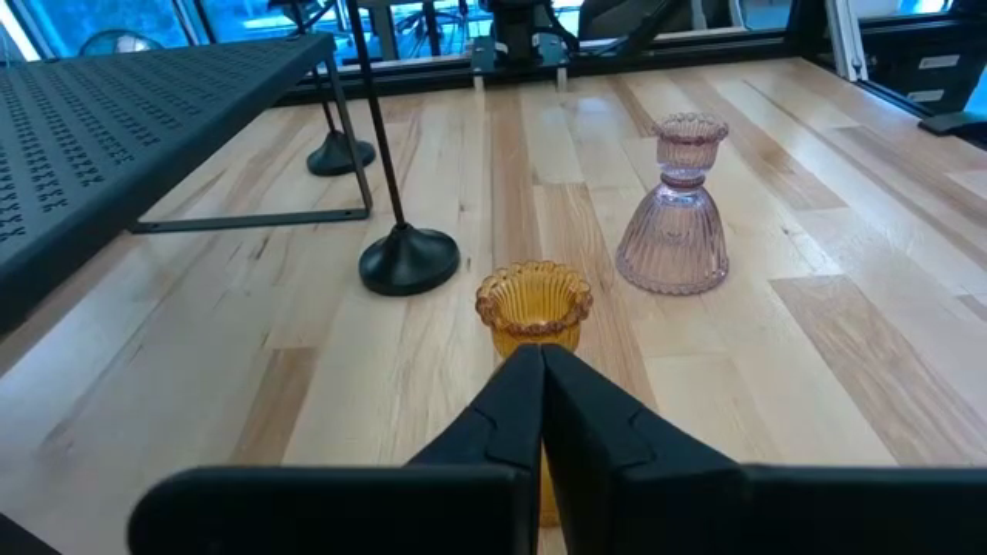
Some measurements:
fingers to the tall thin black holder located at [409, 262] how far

About 9.2 in from the tall thin black holder located at [409, 262].

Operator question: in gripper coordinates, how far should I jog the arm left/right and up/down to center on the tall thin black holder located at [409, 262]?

To line the gripper up with the tall thin black holder located at [409, 262] in its own frame, it should move 2.7 in to the left and 1.8 in down.

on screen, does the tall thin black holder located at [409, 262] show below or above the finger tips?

In the 2D image, the tall thin black holder located at [409, 262] is above the finger tips.

